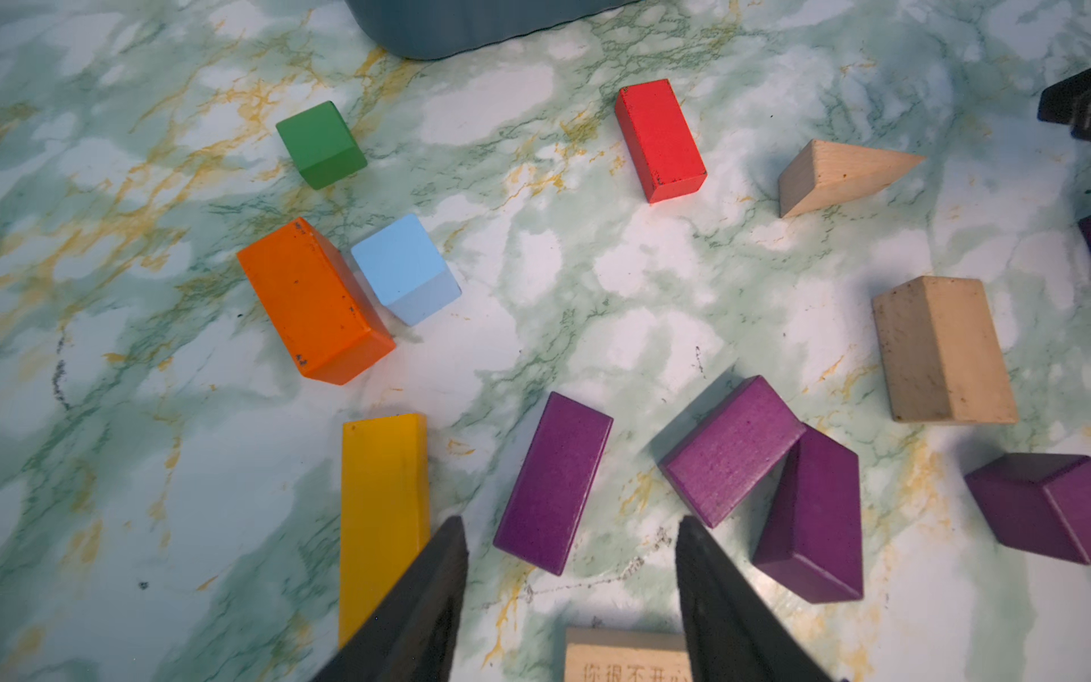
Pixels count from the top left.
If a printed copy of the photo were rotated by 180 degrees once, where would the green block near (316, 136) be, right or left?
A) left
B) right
B)
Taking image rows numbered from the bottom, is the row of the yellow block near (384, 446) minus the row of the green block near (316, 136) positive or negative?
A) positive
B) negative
B)
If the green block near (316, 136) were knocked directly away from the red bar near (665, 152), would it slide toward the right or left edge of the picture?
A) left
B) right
A)
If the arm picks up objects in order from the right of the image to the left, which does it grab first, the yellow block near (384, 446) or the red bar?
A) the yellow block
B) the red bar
B)
